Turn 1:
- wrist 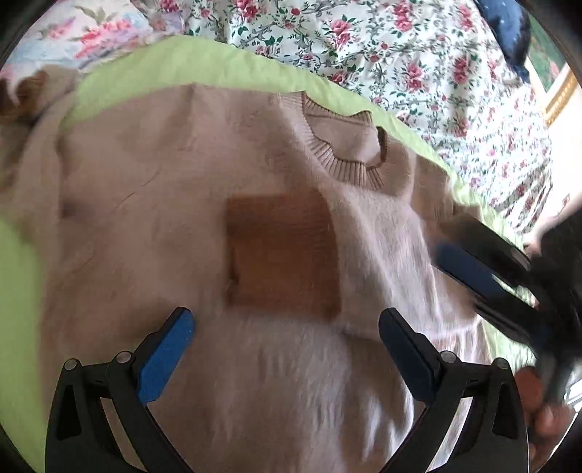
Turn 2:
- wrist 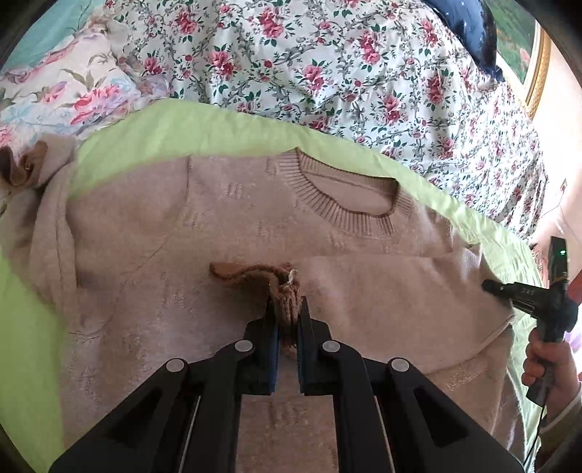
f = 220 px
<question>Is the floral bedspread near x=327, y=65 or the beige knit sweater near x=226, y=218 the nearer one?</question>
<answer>The beige knit sweater</answer>
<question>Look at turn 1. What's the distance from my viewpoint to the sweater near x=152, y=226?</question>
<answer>11.7 cm</answer>
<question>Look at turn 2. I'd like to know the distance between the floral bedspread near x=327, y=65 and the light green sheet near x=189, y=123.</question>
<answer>21.4 cm</answer>
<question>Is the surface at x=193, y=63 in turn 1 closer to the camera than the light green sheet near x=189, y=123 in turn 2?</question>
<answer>Yes</answer>
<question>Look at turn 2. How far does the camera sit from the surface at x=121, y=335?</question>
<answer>10.4 cm</answer>
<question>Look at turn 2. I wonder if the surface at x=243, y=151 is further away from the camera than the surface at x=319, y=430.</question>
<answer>Yes</answer>
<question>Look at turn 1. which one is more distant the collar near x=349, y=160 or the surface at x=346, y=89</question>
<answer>The surface at x=346, y=89</answer>
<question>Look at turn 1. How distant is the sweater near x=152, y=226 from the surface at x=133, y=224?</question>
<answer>1.3 cm</answer>
